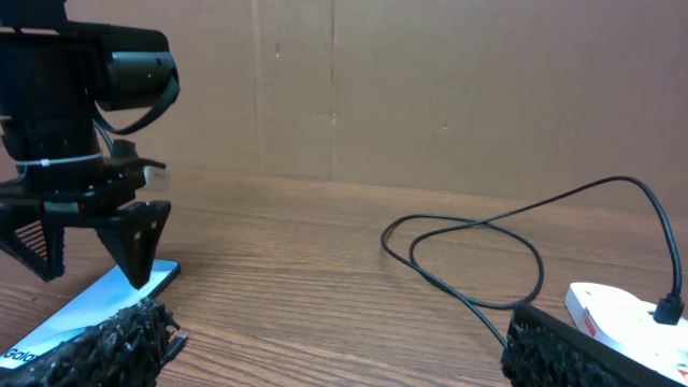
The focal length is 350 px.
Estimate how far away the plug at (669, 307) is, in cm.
30.0
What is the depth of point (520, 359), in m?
0.090
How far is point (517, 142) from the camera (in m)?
0.561
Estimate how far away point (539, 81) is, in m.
0.521
